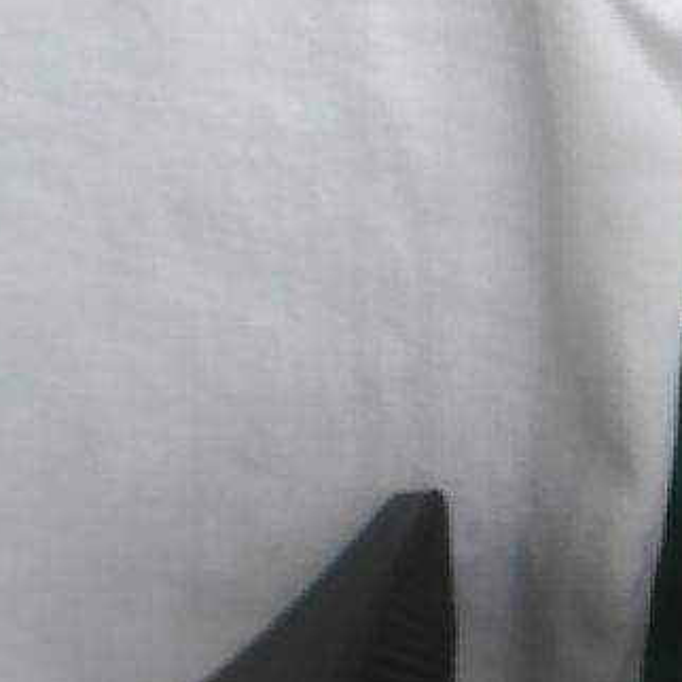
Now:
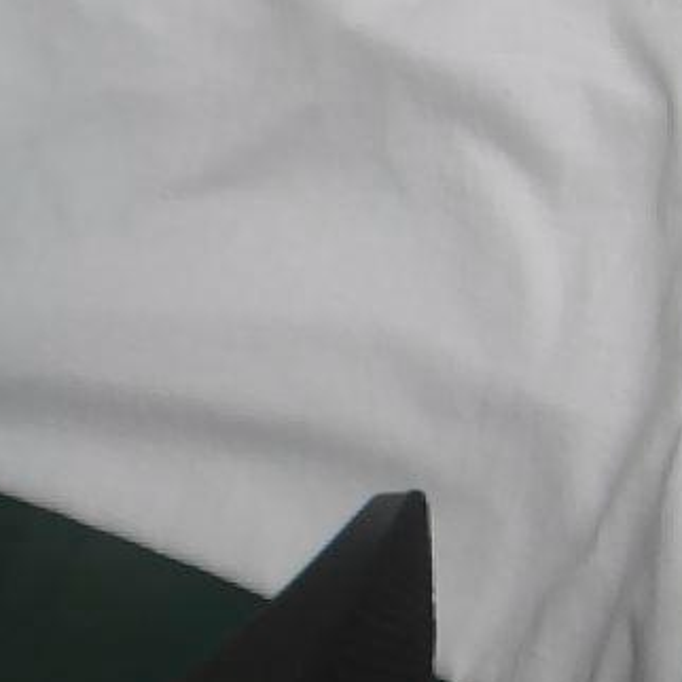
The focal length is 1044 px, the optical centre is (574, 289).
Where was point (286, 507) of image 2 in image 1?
out of view
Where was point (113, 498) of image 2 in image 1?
out of view
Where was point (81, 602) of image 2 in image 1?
out of view
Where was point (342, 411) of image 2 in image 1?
out of view
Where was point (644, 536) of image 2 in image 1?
out of view
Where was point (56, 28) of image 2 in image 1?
out of view
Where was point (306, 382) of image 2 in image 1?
out of view
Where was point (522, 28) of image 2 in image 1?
out of view
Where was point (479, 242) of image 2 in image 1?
out of view
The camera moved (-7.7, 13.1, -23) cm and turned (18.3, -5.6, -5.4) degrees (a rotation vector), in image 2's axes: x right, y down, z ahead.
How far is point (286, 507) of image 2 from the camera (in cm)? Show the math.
Same point in image 1: out of view, so can't triangulate
Depth by eye: about 33.9 cm
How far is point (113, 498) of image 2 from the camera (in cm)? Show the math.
Same point in image 1: out of view, so can't triangulate
Depth by eye: about 34.7 cm
